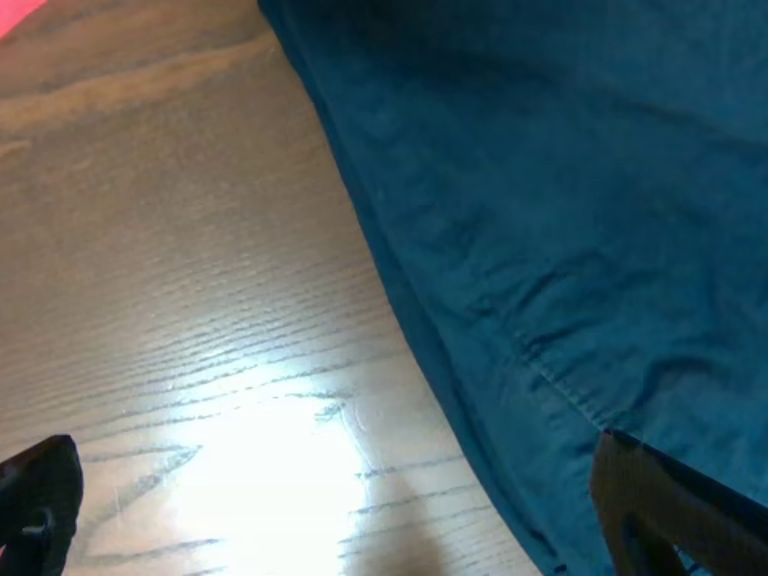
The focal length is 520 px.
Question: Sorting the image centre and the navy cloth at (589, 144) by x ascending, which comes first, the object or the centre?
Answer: the centre

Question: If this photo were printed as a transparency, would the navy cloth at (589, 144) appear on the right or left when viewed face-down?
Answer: left

